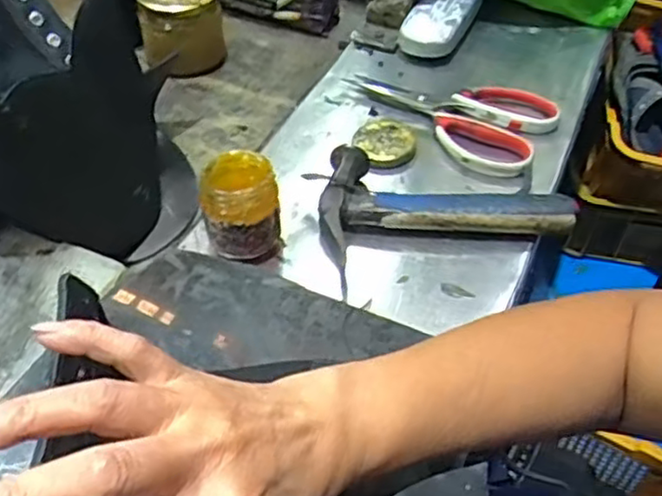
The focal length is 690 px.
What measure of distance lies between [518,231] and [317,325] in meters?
0.197

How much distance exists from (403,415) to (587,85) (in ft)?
1.806

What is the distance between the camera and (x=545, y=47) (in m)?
0.774

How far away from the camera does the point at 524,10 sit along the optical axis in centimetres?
79.3

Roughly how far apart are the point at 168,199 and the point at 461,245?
0.843 ft

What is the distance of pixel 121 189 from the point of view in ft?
1.890

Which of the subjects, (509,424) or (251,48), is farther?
(251,48)

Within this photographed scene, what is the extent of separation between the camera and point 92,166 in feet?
1.830

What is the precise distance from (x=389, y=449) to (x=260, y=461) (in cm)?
7.2

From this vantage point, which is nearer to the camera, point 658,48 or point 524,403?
point 524,403

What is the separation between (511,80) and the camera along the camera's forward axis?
0.737m

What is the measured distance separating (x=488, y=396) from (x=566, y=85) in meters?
0.483

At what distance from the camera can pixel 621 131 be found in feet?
4.767

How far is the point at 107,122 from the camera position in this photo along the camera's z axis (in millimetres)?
586

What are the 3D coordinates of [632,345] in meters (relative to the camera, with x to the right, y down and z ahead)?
(0.152, 0.049, 0.343)

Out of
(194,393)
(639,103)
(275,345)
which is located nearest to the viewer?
(194,393)

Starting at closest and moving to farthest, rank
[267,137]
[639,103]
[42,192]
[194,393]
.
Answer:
1. [194,393]
2. [42,192]
3. [267,137]
4. [639,103]

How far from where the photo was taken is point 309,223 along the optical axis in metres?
0.603

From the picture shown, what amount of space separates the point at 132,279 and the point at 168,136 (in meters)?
0.235

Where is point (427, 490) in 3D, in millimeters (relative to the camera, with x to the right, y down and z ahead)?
(39, 98, 277)

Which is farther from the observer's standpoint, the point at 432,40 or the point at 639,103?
the point at 639,103

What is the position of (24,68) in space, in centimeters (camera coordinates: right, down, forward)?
(-23.5, -13.8, 53.8)

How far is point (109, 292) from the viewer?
0.496 metres
